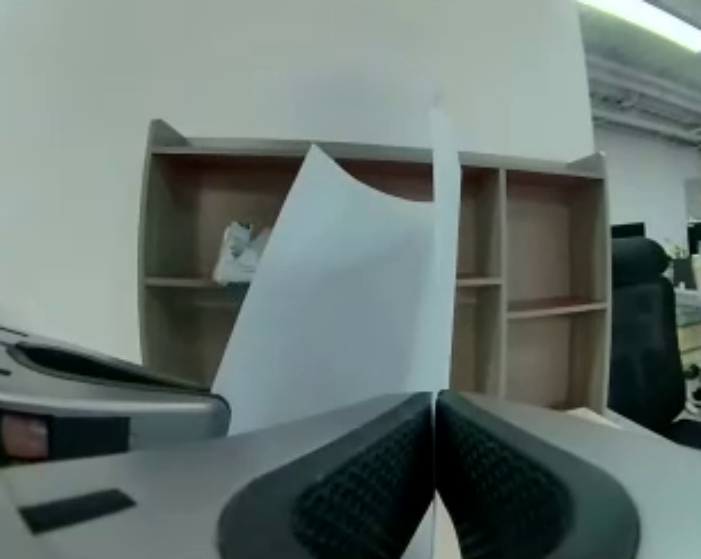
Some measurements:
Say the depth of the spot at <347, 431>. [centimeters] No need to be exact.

around 9 cm

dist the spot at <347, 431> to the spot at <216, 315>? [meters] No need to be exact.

around 0.66 m

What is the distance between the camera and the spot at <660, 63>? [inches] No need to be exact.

around 76 in

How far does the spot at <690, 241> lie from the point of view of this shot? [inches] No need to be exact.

around 74 in

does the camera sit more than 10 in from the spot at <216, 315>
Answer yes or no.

yes

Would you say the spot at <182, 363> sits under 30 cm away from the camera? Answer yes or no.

no

